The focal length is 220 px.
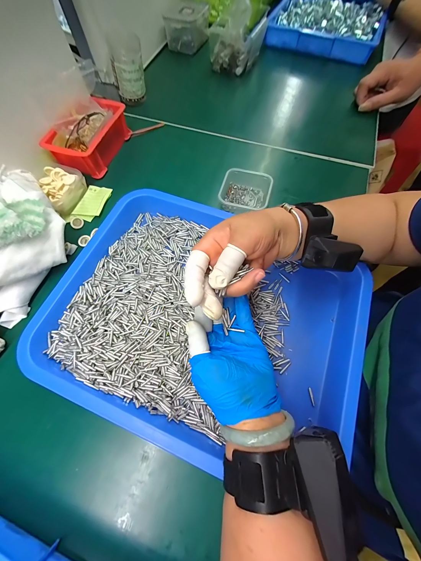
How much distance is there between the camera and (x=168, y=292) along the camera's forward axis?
0.305 m

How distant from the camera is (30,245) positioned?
28.0cm

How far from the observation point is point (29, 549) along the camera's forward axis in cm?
19.6

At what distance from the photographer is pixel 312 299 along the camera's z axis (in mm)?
307

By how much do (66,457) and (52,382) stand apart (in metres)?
0.086

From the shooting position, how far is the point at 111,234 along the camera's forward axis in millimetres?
346

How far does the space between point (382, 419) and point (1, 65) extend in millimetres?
714

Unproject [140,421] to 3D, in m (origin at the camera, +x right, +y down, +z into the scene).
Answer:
(-0.073, 0.146, 0.226)

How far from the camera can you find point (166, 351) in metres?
0.272

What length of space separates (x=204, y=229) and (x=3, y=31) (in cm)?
42.9

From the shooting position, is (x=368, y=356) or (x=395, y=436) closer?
(x=395, y=436)

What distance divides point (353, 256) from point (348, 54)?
71.3 cm

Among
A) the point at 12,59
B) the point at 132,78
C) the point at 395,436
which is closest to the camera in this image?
the point at 395,436

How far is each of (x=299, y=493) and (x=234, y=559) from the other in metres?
0.063

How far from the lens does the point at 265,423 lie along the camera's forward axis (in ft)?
0.600

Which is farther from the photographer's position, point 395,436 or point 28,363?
point 28,363

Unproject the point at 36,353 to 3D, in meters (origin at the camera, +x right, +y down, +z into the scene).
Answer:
(-0.209, 0.088, 0.260)

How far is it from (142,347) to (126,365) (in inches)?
1.07

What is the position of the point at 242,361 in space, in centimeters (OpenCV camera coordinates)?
(3.2, 7.9, 21.4)

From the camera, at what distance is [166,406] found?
0.247 metres

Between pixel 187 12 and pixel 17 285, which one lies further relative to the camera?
pixel 187 12

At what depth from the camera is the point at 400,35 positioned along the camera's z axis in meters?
0.641

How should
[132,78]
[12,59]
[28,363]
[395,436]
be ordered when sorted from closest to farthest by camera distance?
[395,436] < [28,363] < [12,59] < [132,78]
